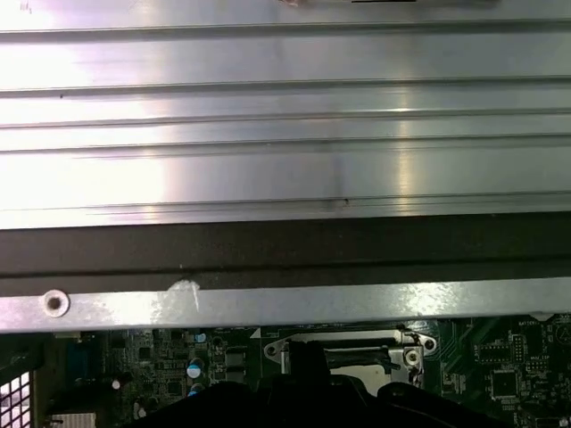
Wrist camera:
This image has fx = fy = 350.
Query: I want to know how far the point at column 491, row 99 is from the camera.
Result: 9.3 inches
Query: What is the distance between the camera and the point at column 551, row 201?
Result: 9.5 inches
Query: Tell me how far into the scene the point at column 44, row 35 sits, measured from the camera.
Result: 9.1 inches
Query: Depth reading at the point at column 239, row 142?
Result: 9.2 inches
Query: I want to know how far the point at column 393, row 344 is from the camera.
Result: 8.1 inches
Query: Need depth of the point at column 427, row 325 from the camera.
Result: 8.3 inches
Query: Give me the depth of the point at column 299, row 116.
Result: 9.2 inches
